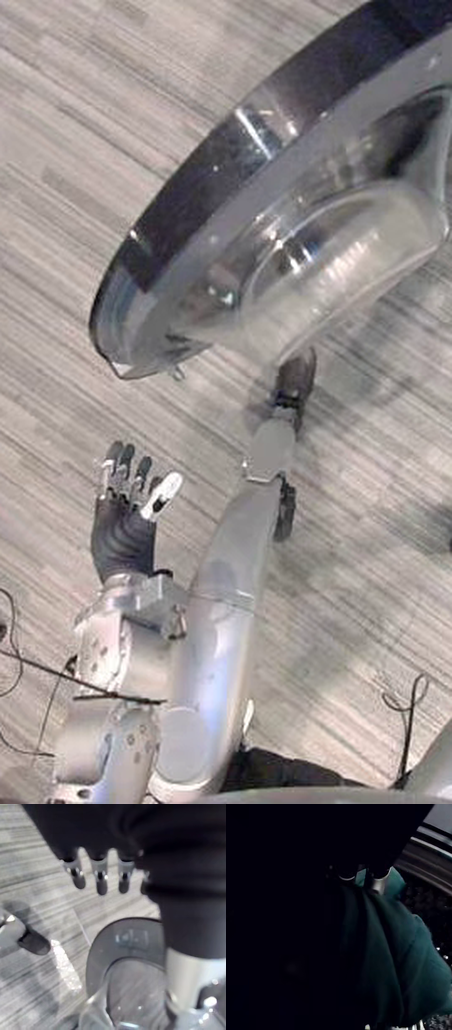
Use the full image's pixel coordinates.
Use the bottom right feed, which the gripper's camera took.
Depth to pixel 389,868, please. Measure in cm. about 9.3cm
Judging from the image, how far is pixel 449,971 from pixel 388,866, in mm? about 74mm
